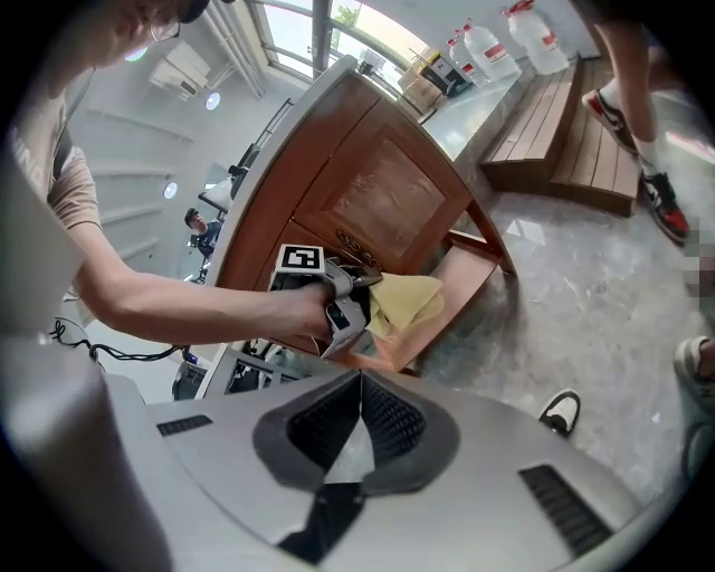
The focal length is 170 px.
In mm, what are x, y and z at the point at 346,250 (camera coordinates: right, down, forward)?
(-27, -70, 322)

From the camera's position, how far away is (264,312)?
168 millimetres

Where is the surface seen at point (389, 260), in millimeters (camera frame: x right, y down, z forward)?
(61, -55, 351)

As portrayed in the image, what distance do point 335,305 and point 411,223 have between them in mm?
233

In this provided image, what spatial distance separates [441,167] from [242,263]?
0.43 m

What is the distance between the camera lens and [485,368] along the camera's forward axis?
1.471 feet

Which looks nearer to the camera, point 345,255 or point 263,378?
point 345,255

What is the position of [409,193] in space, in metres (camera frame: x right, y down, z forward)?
(0.095, -0.181, 0.297)

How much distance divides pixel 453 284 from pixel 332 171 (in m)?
0.53

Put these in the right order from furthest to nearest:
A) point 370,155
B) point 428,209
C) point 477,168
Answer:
1. point 477,168
2. point 428,209
3. point 370,155

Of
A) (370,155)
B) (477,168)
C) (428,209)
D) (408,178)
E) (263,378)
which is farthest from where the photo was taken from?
(263,378)

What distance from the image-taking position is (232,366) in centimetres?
68.6

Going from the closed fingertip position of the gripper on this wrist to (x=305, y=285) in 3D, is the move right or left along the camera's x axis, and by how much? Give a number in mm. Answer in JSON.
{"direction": "left", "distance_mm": 69}

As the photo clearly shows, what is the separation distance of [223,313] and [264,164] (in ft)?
0.75

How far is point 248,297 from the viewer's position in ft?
0.55

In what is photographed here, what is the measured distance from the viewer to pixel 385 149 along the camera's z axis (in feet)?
0.82

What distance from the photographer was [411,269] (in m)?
0.37

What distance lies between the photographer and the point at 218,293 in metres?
0.15

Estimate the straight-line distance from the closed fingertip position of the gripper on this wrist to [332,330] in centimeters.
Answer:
10.6

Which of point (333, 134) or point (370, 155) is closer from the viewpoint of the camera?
point (333, 134)

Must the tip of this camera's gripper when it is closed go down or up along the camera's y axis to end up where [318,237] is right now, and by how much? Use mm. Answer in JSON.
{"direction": "up", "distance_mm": 144}

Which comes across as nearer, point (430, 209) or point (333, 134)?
point (333, 134)

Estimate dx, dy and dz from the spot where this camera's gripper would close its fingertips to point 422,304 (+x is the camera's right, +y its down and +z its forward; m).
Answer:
(0.127, -0.018, 0.207)

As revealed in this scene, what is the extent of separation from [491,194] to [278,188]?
1.00 metres

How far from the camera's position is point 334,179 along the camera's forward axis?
25.7cm

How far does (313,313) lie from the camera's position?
0.20m

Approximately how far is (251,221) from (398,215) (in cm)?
27.2
